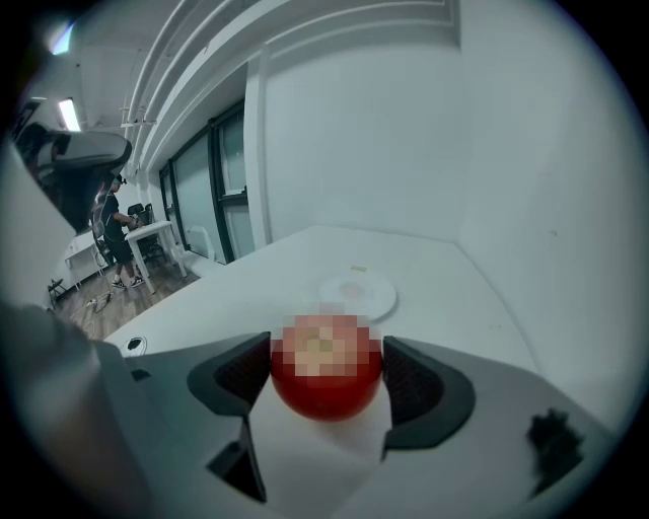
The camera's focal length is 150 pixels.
[INFO] measured distance the small white round plate at (357, 296) to point (385, 140) (millimetres): 559
[INFO] direct distance point (208, 281)–the white table at (436, 273) (millimetres): 487
[INFO] the white table at (436, 273) depth (millimetres): 289
[INFO] real distance point (192, 270) to point (320, 268) (millimetres): 2253
